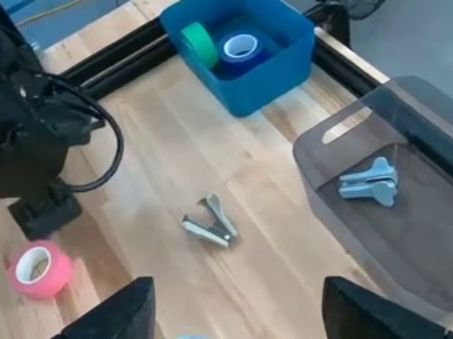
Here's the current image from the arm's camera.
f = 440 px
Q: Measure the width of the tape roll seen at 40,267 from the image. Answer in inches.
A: 2.3 inches
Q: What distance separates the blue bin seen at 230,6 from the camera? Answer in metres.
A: 0.608 metres
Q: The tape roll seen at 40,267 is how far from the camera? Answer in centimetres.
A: 48.5 centimetres
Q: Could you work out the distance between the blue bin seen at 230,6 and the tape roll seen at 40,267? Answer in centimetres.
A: 43.4 centimetres
